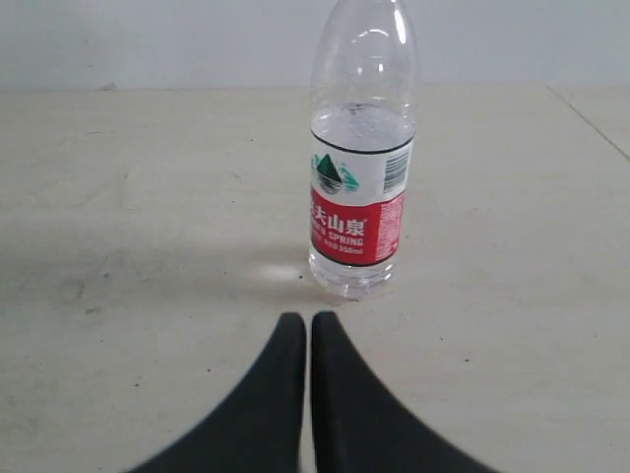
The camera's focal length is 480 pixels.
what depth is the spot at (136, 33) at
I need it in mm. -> Approx. 613 mm.
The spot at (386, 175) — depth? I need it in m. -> Approx. 0.287 m.
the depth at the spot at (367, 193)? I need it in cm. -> Approx. 29.2 cm.
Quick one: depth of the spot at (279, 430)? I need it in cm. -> Approx. 6.9 cm.
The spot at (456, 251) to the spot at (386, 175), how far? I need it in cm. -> Approx. 14.4 cm.
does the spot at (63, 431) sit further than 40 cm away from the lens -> No.
